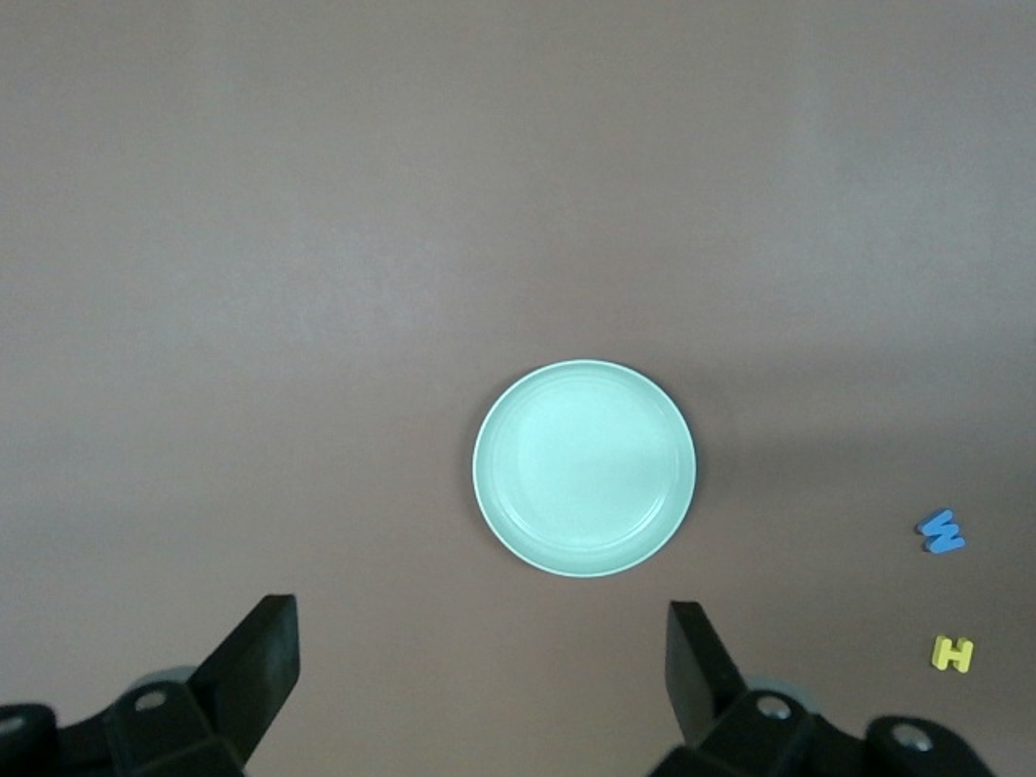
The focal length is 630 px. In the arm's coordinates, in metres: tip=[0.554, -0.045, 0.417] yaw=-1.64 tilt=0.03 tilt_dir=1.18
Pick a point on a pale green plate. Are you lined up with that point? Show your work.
Pale green plate: pixel (585, 468)
Spot straight below the gripper: (524, 426)
Gap right in the image ≈ 0.056 m
Gap up in the image ≈ -0.040 m
Image right, in the arm's axes = (cos(yaw), sin(yaw)) = (cos(-1.64), sin(-1.64)) = (-0.069, -0.998)
Image up, in the arm's axes = (-sin(yaw), cos(yaw)) = (0.998, -0.069)
Move = gap right × image right + gap up × image up = 0.056 × (-0.069, -0.998) + (-0.040) × (0.998, -0.069) = (-0.044, -0.053) m
New position = tip + move = (0.554, -0.045) + (-0.044, -0.053) = (0.510, -0.098) m
Distance to move = √((-0.044)² + (-0.053)²) = 0.069 m
Lined up (within 0.02 m)? 0.069 ≥ 0.02, so no
